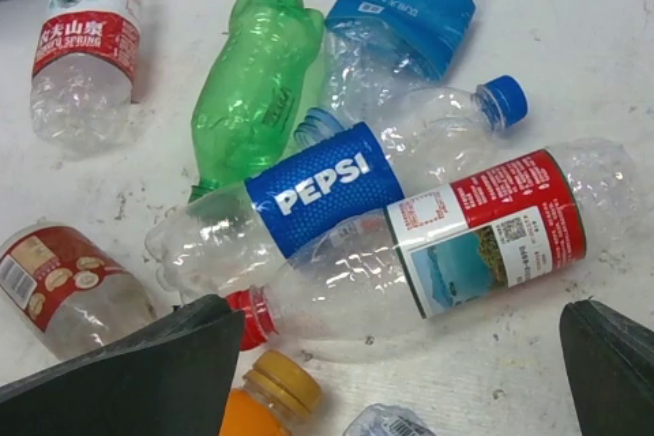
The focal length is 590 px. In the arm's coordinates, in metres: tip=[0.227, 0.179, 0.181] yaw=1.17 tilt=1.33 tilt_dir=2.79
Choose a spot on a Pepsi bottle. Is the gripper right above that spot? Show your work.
Pepsi bottle: pixel (315, 190)
Spot straight below the gripper: (462, 420)
Error right in the image ≈ -0.071 m
Error up in the image ≈ 0.113 m
Image right, in the arm's axes = (cos(yaw), sin(yaw)) = (cos(1.17), sin(1.17)) = (0.390, 0.921)
Image up, in the arm's axes = (-sin(yaw), cos(yaw)) = (-0.921, 0.390)
Move = error right * image right + error up * image up = -0.071 * (0.390, 0.921) + 0.113 * (-0.921, 0.390) = (-0.132, -0.021) m
Goal = tip + move = (0.227, 0.179) + (-0.132, -0.021) = (0.095, 0.158) m
Length of the move = sqrt((-0.132)^2 + (-0.021)^2) = 0.134 m
Lined up (within 0.02 m)? 0.134 >= 0.02, so no
